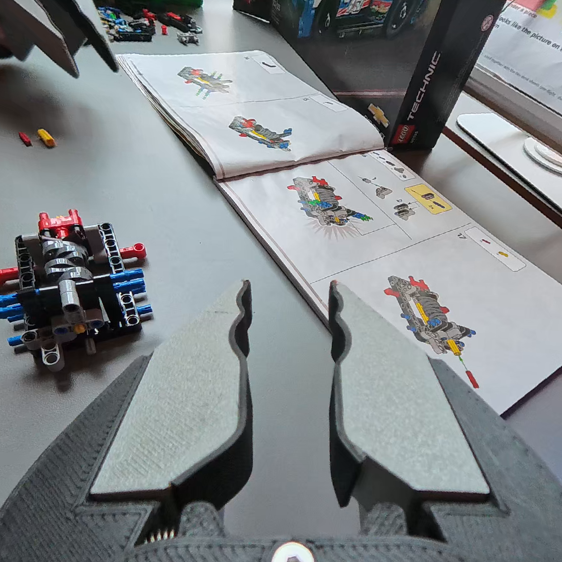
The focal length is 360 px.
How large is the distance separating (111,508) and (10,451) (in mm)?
145

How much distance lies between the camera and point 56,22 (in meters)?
0.360

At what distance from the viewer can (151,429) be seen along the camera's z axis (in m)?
0.072

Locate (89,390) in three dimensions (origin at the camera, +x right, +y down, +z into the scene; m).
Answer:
(-0.099, 0.059, 0.184)

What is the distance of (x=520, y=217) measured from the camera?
0.357 metres

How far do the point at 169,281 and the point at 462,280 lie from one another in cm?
21.7

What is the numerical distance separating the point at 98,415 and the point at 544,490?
8.8cm

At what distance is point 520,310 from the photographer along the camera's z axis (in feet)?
0.856

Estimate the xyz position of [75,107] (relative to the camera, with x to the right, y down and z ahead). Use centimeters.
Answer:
(-19.4, -15.9, 37.0)

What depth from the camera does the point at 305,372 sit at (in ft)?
0.681

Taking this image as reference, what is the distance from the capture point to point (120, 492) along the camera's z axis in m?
0.060

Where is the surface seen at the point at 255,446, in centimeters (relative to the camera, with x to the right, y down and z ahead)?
(-1.3, 8.6, 17.5)

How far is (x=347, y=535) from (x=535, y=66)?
16.83 inches

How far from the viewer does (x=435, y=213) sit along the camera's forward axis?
1.084ft

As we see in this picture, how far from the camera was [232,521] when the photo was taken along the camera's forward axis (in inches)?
5.95

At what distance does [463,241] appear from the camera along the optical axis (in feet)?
1.015
